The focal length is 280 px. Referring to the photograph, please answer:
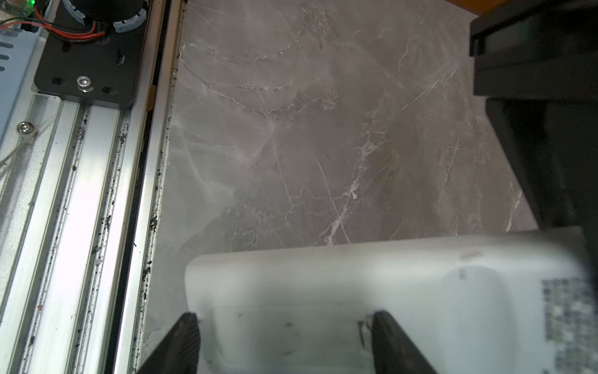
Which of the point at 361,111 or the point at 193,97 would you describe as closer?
the point at 193,97

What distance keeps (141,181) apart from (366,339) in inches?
8.48

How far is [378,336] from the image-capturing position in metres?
0.10

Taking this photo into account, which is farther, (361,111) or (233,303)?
(361,111)

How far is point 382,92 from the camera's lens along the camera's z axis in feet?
1.28

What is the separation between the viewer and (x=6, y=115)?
20.5cm

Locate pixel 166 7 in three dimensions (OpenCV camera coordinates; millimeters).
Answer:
(-142, -181, 288)

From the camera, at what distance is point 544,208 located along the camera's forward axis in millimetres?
98

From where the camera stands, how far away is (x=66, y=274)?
0.658 ft

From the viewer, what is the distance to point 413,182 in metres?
0.37

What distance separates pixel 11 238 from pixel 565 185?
0.29 m

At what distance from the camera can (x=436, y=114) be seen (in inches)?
16.84

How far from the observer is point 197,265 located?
0.12 meters

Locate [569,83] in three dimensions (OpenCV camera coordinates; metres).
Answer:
(0.058, -0.021, 0.062)

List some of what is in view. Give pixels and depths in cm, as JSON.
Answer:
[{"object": "printed label", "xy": [579, 327], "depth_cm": 8.6}]

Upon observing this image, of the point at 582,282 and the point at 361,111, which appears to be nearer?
the point at 582,282

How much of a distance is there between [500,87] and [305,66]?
0.935ft

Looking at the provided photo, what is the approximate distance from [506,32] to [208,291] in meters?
0.13
